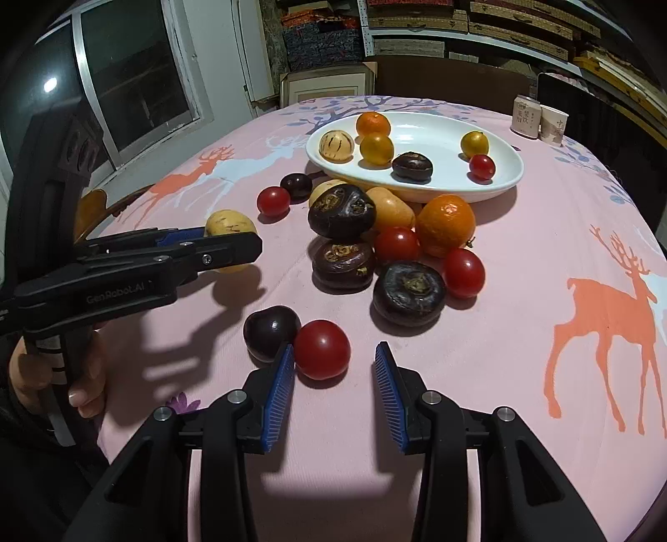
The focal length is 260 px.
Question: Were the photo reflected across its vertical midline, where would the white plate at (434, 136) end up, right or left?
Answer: left

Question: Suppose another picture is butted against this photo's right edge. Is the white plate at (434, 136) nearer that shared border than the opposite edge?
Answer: yes

